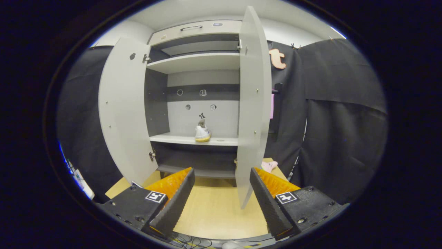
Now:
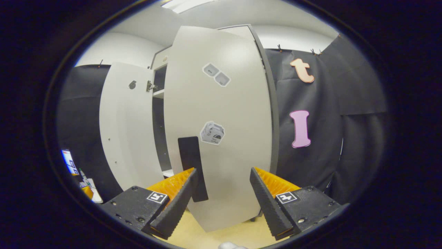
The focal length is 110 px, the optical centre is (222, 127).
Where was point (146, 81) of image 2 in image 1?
[143, 54]
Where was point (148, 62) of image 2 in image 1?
[144, 39]
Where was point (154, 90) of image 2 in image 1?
[148, 62]
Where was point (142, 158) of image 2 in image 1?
[134, 122]
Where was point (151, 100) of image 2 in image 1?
[145, 70]
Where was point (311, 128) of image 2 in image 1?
[277, 105]
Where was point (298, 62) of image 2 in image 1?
[275, 51]
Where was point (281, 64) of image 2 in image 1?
hidden
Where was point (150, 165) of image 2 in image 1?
[140, 130]
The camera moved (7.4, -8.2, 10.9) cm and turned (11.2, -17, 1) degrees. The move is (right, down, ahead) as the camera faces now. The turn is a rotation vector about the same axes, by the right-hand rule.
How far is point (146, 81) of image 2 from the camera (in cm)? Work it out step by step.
Same point in image 1: (143, 54)
Lens distortion: too large to triangulate
Depth: about 38.1 cm
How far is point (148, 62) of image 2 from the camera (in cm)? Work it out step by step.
Same point in image 1: (144, 39)
Lens distortion: too large to triangulate
Depth: about 38.7 cm
